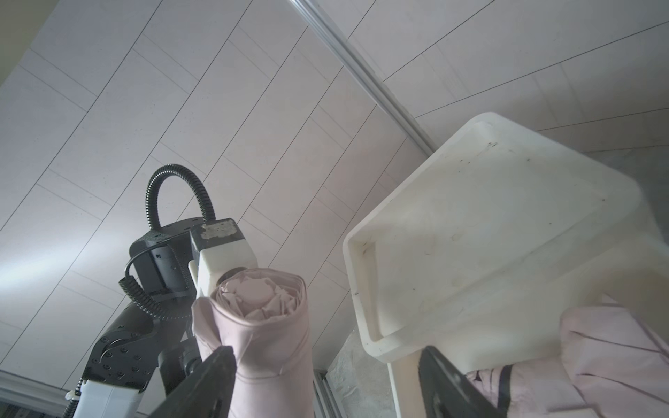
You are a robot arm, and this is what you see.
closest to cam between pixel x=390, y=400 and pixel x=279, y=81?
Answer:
pixel x=390, y=400
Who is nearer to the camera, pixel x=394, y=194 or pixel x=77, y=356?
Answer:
pixel x=394, y=194
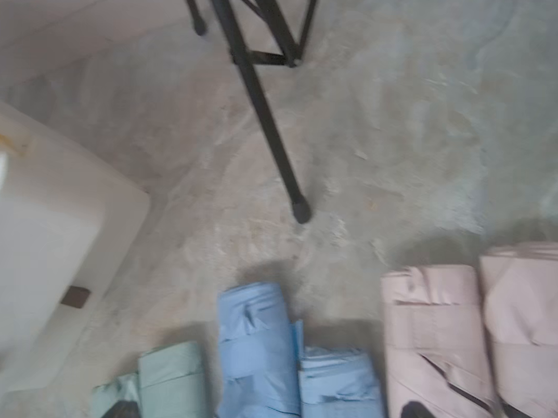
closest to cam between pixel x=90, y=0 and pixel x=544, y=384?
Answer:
pixel x=544, y=384
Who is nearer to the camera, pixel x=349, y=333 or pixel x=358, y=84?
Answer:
pixel x=349, y=333
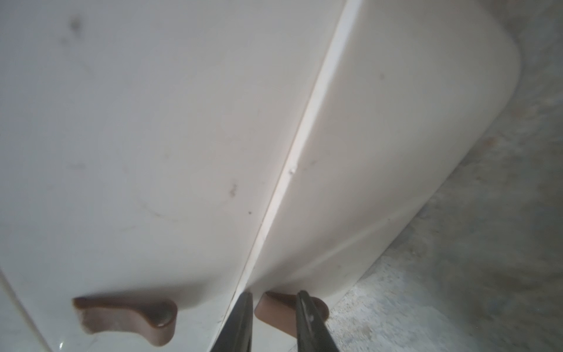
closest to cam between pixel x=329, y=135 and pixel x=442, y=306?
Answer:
pixel x=329, y=135
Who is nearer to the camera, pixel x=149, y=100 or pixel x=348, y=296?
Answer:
pixel x=149, y=100
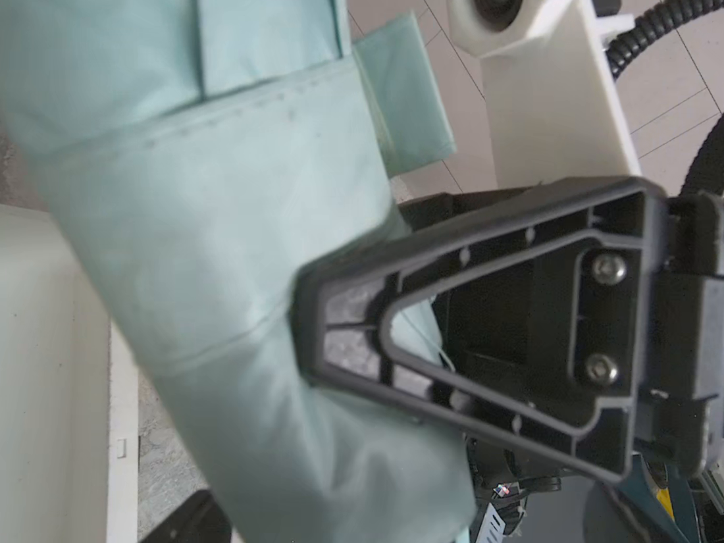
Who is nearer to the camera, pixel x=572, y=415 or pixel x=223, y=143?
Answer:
pixel x=223, y=143
